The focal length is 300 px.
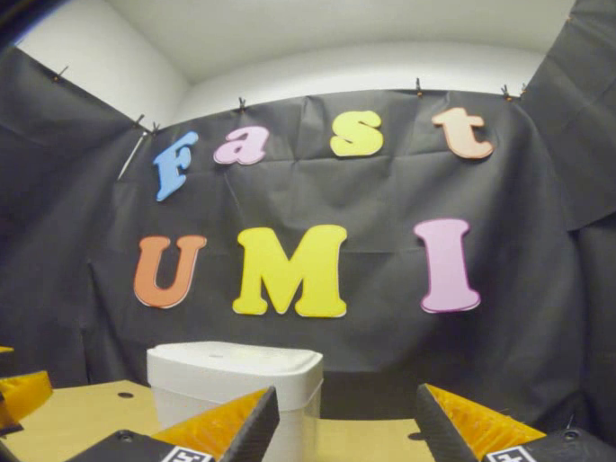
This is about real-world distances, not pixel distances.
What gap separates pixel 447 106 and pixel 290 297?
3.176 ft

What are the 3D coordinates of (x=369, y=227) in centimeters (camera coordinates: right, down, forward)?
(18.0, -1.2, 83.7)

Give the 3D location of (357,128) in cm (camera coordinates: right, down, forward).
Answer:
(17.0, -44.4, 100.5)

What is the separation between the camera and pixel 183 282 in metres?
0.911

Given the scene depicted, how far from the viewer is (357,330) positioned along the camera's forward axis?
0.720 metres

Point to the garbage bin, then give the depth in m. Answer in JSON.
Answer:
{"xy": [237, 382], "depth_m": 0.238}

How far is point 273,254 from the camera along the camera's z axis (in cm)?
86.9

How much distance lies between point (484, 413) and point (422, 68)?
6.620ft

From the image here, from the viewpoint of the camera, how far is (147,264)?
3.215 ft

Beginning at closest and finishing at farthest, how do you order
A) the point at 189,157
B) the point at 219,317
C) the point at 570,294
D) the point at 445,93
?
the point at 570,294 → the point at 219,317 → the point at 445,93 → the point at 189,157

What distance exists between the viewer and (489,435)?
6.6 cm

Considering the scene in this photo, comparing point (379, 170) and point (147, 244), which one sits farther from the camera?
point (147, 244)

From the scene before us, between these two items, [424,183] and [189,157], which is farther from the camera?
[189,157]

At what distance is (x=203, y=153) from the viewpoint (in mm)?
1163

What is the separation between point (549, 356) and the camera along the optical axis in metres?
0.504

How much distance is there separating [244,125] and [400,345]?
1.145 metres

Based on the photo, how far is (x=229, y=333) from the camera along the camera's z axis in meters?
0.805

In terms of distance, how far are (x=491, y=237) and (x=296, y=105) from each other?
3.202ft
